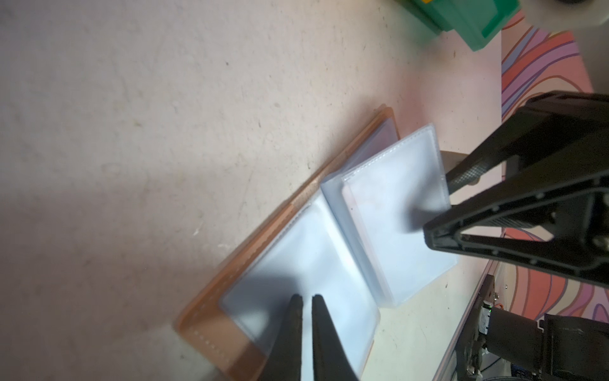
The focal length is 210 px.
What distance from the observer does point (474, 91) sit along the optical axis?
30.9cm

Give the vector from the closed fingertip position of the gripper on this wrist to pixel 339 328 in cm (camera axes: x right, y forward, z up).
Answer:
(1.9, 2.4, -2.3)

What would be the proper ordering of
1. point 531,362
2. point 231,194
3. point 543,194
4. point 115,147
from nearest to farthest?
point 115,147 < point 231,194 < point 543,194 < point 531,362

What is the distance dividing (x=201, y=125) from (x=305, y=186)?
0.163 feet

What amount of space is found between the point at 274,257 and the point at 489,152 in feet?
0.446

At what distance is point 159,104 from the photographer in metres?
0.063

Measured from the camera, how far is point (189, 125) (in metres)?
0.069

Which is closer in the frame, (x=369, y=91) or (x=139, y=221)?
(x=139, y=221)

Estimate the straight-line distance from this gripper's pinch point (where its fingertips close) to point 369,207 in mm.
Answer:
55

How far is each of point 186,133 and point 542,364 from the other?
17.75 inches

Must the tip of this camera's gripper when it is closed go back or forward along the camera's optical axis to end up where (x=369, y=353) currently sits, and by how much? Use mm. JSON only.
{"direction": "forward", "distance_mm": 47}

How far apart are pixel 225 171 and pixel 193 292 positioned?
0.040 m

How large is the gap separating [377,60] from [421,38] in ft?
0.268

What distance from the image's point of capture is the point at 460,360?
27.3cm

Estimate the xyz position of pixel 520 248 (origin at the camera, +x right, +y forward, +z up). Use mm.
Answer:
(114, 113, -30)

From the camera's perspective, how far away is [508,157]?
12.6cm

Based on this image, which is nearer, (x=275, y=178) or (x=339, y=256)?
(x=275, y=178)

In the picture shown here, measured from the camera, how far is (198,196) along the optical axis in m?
0.072

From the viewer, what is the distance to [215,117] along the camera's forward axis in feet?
0.240

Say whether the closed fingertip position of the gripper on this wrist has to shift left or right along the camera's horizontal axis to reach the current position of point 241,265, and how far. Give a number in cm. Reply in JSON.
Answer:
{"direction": "left", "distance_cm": 2.5}

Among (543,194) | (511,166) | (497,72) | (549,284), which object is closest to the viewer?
(543,194)

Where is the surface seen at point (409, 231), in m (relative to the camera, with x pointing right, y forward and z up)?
(0.062, 0.127, -0.024)

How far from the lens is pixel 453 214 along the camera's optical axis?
0.382ft

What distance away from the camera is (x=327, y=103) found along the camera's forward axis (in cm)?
10.8

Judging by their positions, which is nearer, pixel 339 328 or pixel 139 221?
pixel 139 221

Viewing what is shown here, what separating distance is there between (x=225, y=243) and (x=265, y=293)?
2.8 centimetres

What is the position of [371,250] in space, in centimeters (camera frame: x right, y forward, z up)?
(3.7, 11.9, -3.3)
